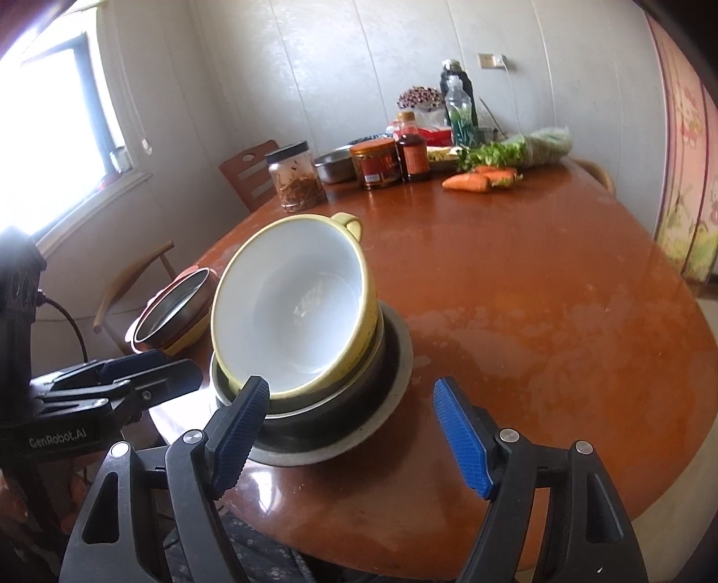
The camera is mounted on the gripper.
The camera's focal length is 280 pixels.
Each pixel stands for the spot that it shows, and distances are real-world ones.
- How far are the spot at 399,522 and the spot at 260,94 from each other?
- Close to 66.0 in.
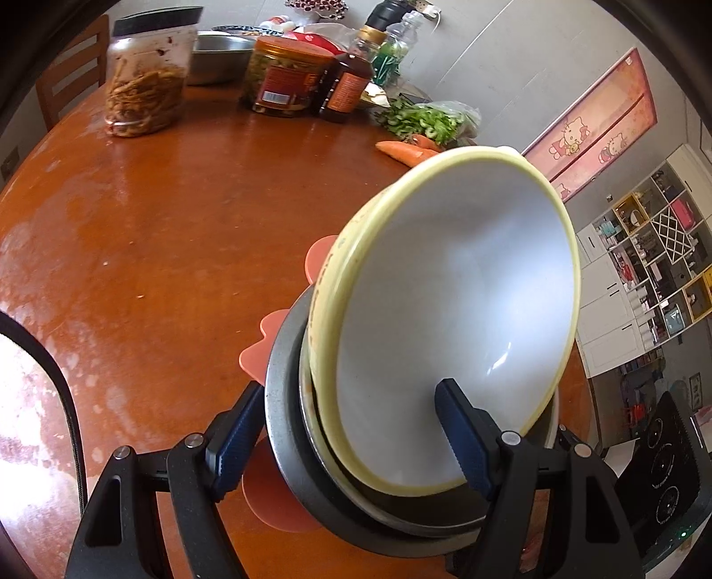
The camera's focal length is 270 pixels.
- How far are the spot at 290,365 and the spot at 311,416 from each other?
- Close to 0.8 in.
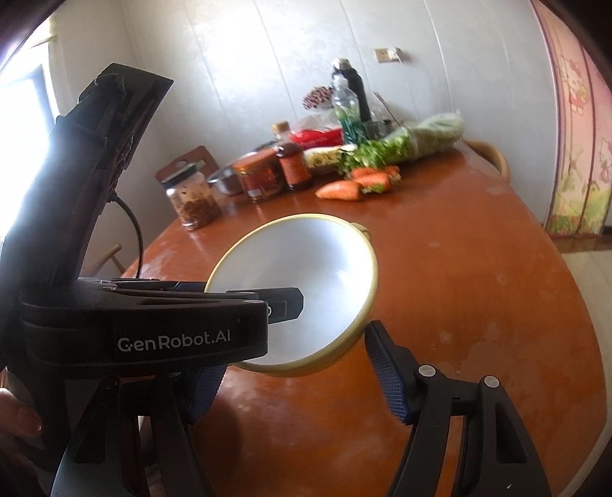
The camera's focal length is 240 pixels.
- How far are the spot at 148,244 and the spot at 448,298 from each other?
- Close to 57.0 in.
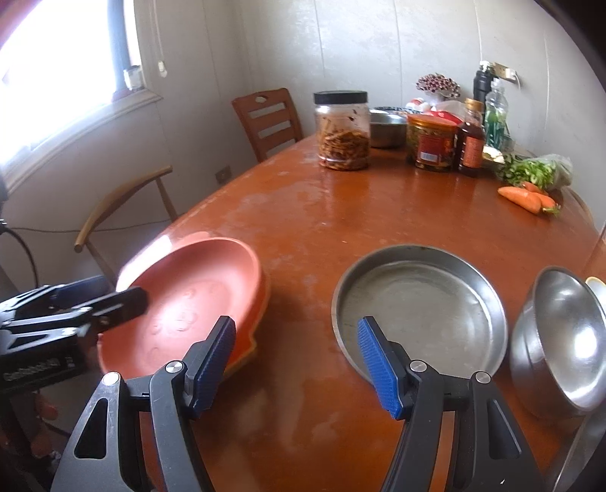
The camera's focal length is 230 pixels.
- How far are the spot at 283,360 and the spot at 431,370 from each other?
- Close to 4.3 in.
